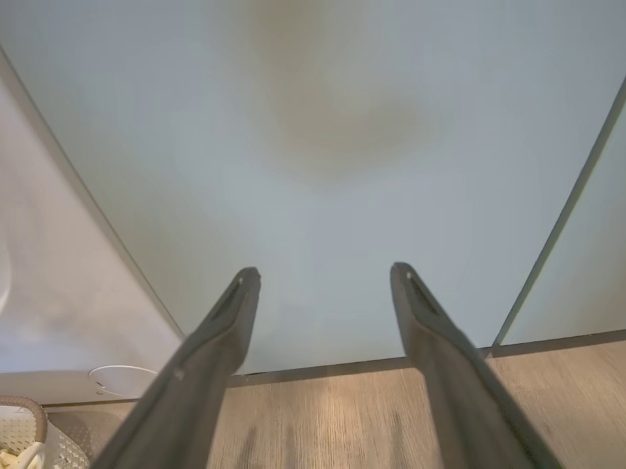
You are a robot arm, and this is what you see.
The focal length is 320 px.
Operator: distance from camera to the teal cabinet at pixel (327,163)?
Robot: 0.245 metres
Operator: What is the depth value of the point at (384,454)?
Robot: 0.447 metres
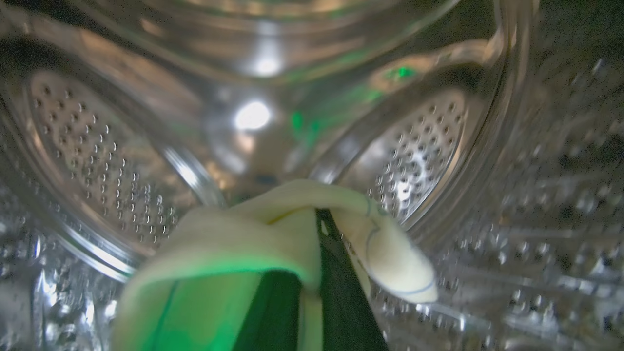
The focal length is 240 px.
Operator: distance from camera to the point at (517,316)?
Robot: 0.199 metres
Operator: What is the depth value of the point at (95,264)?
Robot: 0.272 metres
